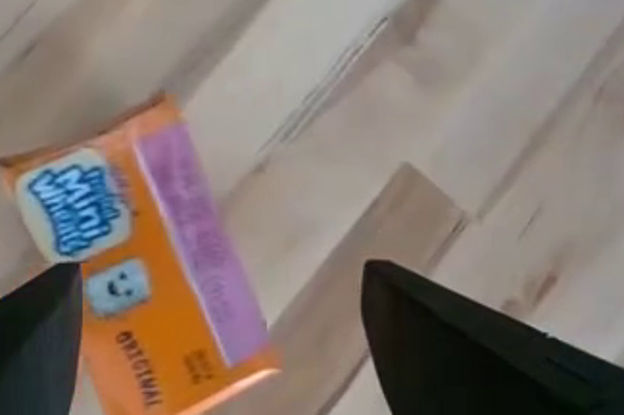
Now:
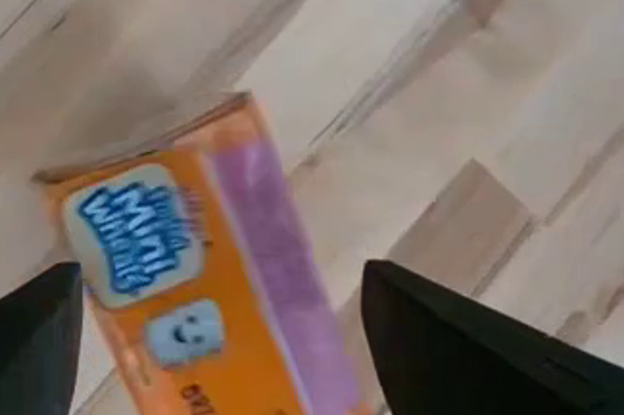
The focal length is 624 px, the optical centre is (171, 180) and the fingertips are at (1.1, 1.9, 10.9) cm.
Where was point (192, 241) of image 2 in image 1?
[122, 211]
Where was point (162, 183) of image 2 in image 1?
[96, 164]
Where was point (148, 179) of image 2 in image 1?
[85, 161]
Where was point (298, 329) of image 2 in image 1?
[214, 283]
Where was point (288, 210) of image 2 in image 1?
[204, 184]
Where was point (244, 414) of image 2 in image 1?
[169, 355]
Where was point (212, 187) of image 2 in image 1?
[138, 167]
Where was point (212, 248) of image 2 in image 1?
[139, 217]
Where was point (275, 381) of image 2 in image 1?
[194, 326]
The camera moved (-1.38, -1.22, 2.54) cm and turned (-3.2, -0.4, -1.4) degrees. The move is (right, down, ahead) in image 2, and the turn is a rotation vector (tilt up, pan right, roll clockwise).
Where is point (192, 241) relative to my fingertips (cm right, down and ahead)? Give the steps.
Match in image 1: (122, 211)
Lens distortion: small
Corrected for the turn = (122, 211) rotated by (3.2, 0.4, 1.4) degrees = (126, 175)
Shift in x = 126 − 192 = -66 px
Pixels from centre = 126 − 171 = -45 px
Depth = (focal length × move right − pixels from centre × move ahead) ÷ shift = (624 × (-1.38) − (-45) × 2.54) ÷ (-66) = (-861.12 − (-114.3)) ÷ (-66) = -746.82 ÷ (-66) = 11.3 cm
Right of the camera = (x − centre x) × depth ÷ focal length = (192 − 171) × 11.3 ÷ 624 = 0.4 cm
Down from the camera = (y − centre y) × depth ÷ focal length = (241 − 180) × 11.3 ÷ 624 = 1.1 cm
From the fingertips = (right, down, depth) − fingertips = (0.4, 1.1, 11.3) − (1.1, 1.9, 10.9) = (-0.7, -0.8, 0.4) cm
Is that point where the fingertips would close? maybe
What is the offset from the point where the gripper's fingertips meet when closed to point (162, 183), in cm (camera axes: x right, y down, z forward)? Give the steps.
Match in image 1: (96, 164)
Lens distortion: small
Corrected for the turn = (96, 164) rotated by (3.2, 0.4, 1.4) degrees = (101, 127)
Shift in x = 101 − 162 = -61 px
Pixels from centre = 101 − 171 = -70 px
Depth = (focal length × move right − pixels from centre × move ahead) ÷ shift = (624 × (-1.38) − (-70) × 2.54) ÷ (-61) = (-861.12 − (-177.8)) ÷ (-61) = -683.32 ÷ (-61) = 11.2 cm
Right of the camera = (x − centre x) × depth ÷ focal length = (162 − 171) × 11.2 ÷ 624 = -0.2 cm
Down from the camera = (y − centre y) × depth ÷ focal length = (183 − 180) × 11.2 ÷ 624 = 0.1 cm
From the fingertips = (right, down, depth) − fingertips = (-0.2, 0.1, 11.2) − (1.1, 1.9, 10.9) = (-1.3, -1.8, 0.3) cm
Is that point where the fingertips would close? maybe
